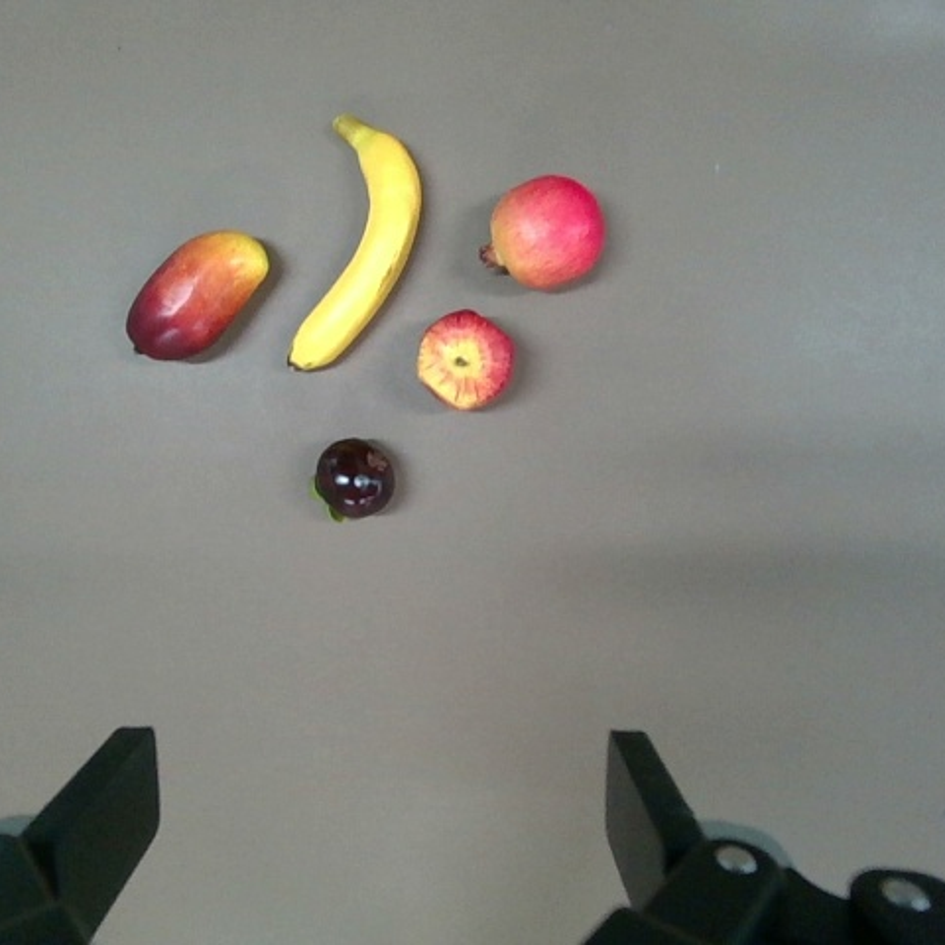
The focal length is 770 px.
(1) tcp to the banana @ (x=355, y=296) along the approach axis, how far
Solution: Around 406 millimeters forward.
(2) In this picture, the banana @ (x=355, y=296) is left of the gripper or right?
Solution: Going by the photo, left.
